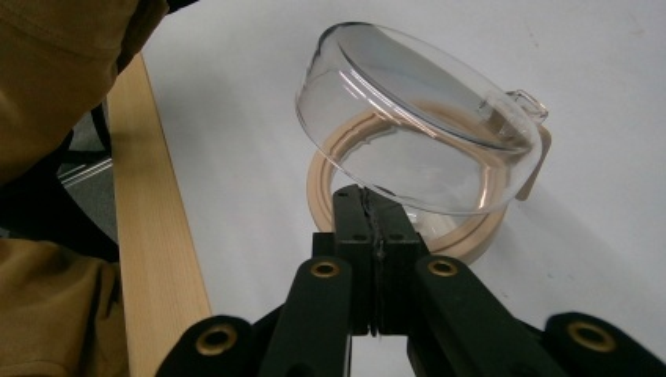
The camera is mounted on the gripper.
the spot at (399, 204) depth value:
0.096 m
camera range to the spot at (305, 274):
0.070 m
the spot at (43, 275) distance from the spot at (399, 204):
0.286 m
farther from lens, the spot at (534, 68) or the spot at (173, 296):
the spot at (534, 68)
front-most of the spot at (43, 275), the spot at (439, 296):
the spot at (439, 296)
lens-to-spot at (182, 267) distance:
0.239 m
